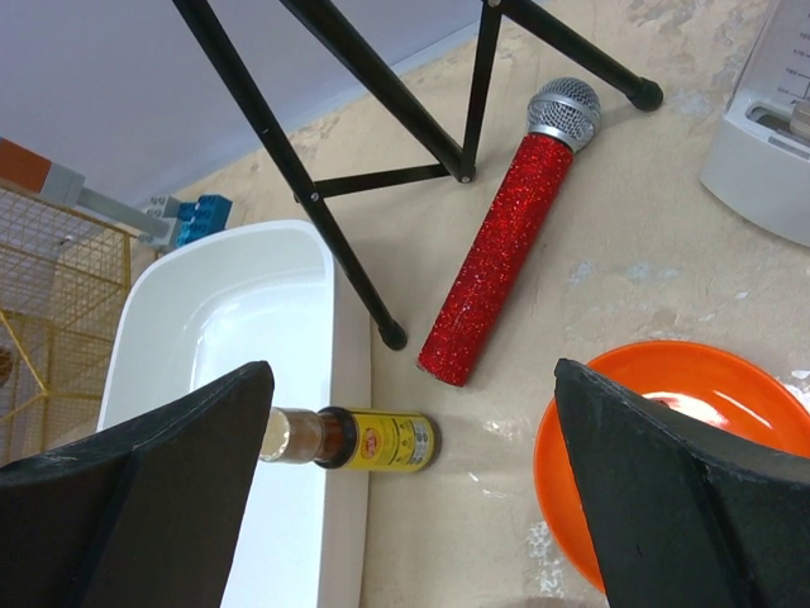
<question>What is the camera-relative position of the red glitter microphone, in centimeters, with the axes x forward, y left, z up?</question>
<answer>(33.2, -10.0, 13.3)</answer>
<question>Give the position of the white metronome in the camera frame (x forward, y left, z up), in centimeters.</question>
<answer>(25.7, -17.9, 7.6)</answer>
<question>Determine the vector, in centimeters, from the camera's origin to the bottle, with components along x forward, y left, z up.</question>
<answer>(27.5, 4.4, -6.9)</answer>
